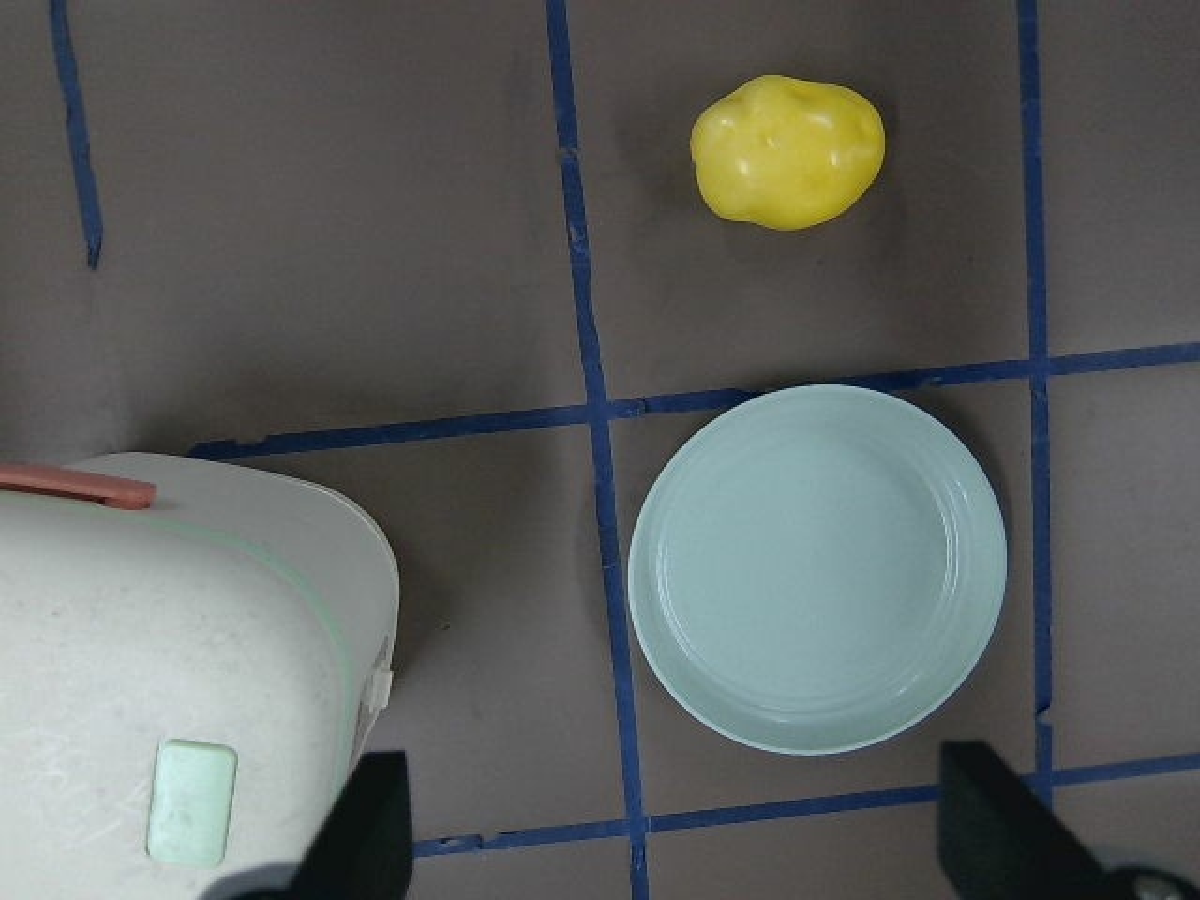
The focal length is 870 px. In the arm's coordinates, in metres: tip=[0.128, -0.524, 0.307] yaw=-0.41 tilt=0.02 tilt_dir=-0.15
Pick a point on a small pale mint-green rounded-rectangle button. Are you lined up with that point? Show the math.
Small pale mint-green rounded-rectangle button: pixel (194, 773)
Going straight down, the gripper lands at: (619, 506)
Error right in the image ≈ -0.149 m
Error up in the image ≈ -0.058 m
Image right, in the arm's axes = (cos(yaw), sin(yaw)) = (cos(-0.41), sin(-0.41)) = (0.917, -0.399)
Image up, in the arm's axes = (-sin(yaw), cos(yaw)) = (0.399, 0.917)
Move = error right × image right + error up × image up = -0.149 × (0.917, -0.399) + (-0.058) × (0.399, 0.917) = (-0.160, 0.006) m
Target = tip + move = (0.128, -0.524) + (-0.160, 0.006) = (-0.032, -0.518) m
Length of the move = √((-0.160)² + 0.006²) = 0.160 m
Lined up (within 0.02 m)? 0.160 ≥ 0.02, so no
